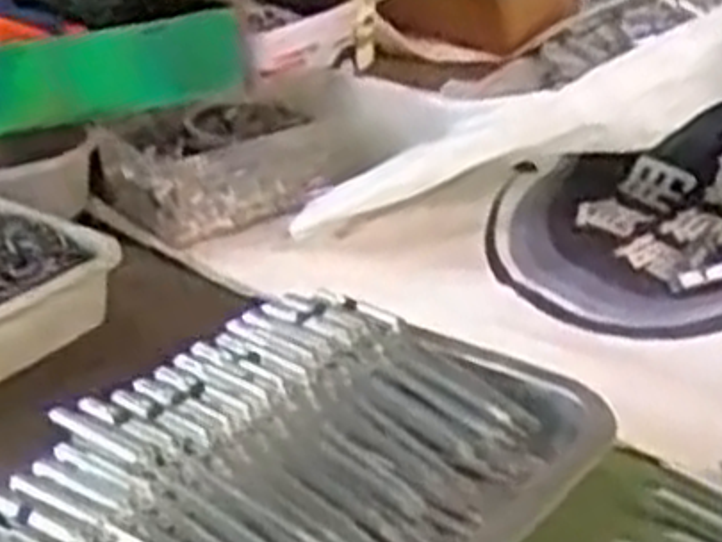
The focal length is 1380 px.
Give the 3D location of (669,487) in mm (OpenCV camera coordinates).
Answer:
(131, 92, 588)

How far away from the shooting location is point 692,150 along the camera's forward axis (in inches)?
33.04

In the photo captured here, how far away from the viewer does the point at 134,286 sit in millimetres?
737

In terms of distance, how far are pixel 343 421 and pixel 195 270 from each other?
21.6cm

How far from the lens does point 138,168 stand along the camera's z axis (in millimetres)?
816

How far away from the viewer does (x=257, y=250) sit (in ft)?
2.64

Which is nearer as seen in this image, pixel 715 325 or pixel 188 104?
pixel 715 325

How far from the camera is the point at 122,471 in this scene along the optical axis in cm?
53.4

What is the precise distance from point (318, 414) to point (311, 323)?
4.9cm

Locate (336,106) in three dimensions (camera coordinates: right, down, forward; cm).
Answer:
(-1.6, -10.3, 86.1)

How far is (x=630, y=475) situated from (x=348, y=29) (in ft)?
1.61

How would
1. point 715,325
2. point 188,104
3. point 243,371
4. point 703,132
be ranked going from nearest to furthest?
point 243,371 < point 715,325 < point 703,132 < point 188,104

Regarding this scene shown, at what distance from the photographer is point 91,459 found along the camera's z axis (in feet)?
1.78

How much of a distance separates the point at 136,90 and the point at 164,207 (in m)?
0.14

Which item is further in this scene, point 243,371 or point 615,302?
point 615,302

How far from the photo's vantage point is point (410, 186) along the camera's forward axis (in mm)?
780

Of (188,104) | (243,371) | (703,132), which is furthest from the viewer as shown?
(188,104)

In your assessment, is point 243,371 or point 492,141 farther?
point 492,141

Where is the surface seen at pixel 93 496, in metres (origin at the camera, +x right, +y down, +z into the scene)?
(-0.103, 0.087, 0.528)

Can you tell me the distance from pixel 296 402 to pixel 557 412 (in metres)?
0.12

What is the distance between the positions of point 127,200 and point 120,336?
11.0 cm

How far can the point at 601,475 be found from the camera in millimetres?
571

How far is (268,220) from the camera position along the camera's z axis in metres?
0.82
